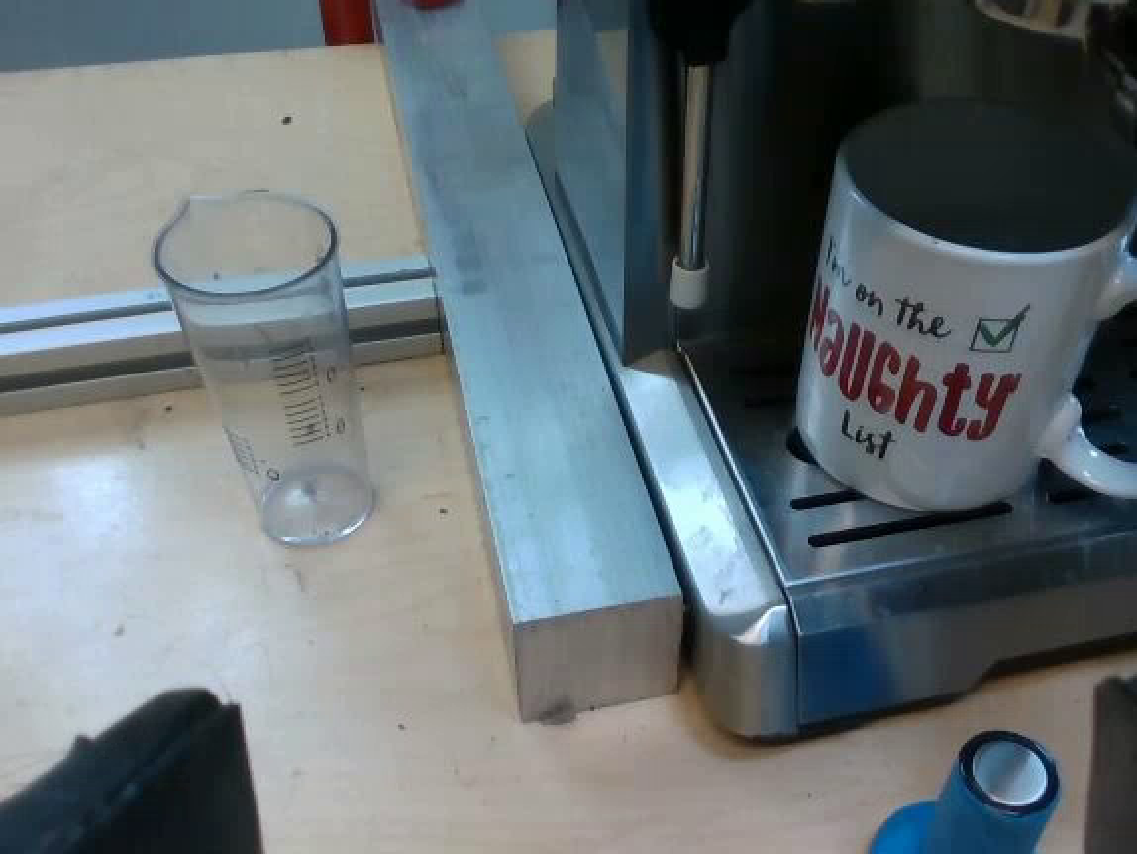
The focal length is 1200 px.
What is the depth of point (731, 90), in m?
0.348
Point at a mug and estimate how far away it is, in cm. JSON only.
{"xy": [975, 260], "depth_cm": 30.0}
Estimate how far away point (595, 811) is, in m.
0.359
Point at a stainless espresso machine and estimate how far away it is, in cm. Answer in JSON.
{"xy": [698, 121], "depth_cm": 34.9}
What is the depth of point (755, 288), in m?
0.406
